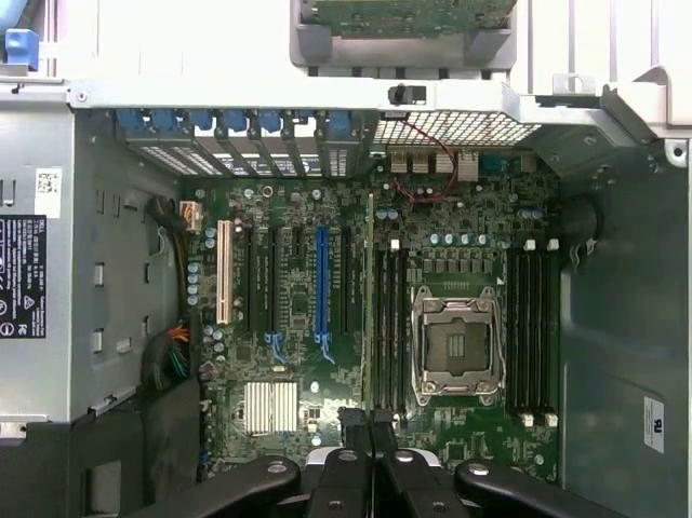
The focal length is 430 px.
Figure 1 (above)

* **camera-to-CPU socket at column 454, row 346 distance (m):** 0.364
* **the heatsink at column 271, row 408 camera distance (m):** 0.360
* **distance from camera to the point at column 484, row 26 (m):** 0.344
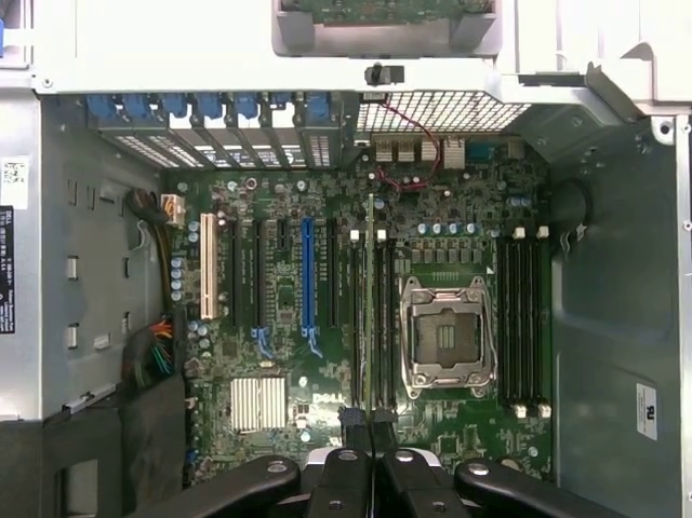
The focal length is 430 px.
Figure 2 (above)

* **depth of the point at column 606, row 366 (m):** 0.290
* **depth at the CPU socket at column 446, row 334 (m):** 0.357
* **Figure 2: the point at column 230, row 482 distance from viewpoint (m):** 0.085
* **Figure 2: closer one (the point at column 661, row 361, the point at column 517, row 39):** point at column 661, row 361
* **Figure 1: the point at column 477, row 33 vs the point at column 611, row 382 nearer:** point at column 611, row 382
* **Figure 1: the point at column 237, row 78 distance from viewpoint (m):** 0.216
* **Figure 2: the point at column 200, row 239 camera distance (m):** 0.351
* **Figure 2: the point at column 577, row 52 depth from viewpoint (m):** 0.387
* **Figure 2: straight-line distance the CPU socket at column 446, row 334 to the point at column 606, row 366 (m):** 0.117
